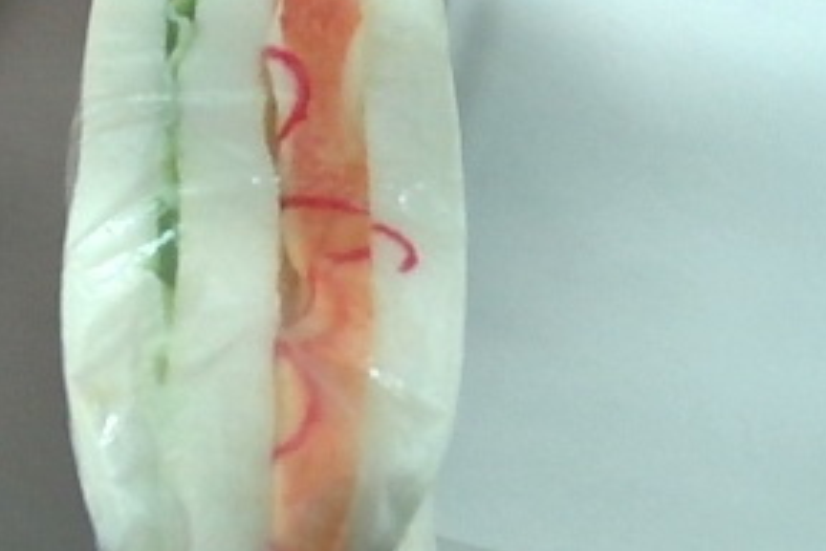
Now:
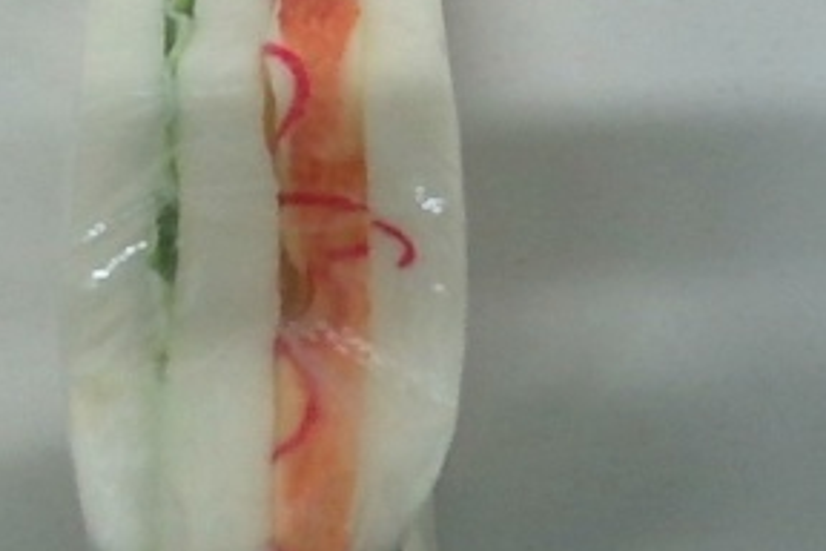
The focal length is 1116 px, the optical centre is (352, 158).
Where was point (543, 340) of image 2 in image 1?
out of view
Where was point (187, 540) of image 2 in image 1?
moved
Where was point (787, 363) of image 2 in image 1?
out of view
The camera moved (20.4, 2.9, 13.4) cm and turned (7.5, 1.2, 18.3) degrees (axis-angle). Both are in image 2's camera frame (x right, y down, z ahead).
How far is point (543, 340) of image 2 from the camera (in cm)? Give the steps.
Match in image 1: out of view, so can't triangulate
Estimated depth ≈ 21.3 cm
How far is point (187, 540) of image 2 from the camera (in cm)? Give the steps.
Match in image 1: it moved, so can't triangulate
Estimated depth ≈ 12.0 cm
